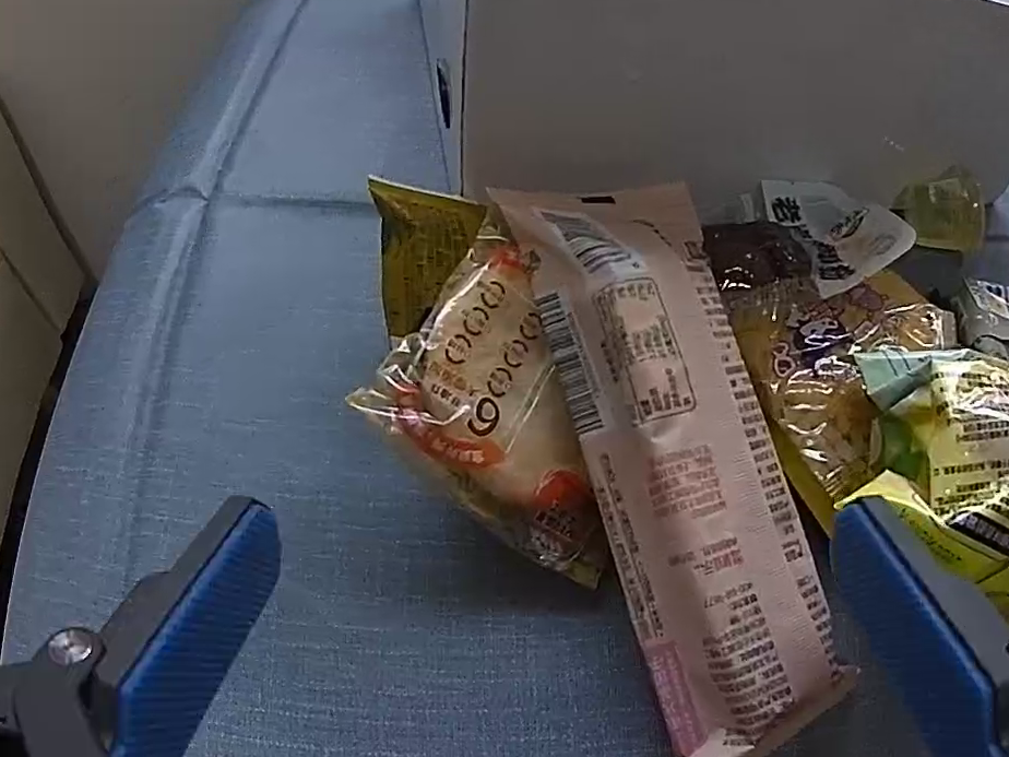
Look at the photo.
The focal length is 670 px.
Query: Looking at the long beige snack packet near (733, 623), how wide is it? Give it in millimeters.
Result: 48 millimeters
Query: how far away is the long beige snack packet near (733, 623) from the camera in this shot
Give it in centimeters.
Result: 14.1 centimeters
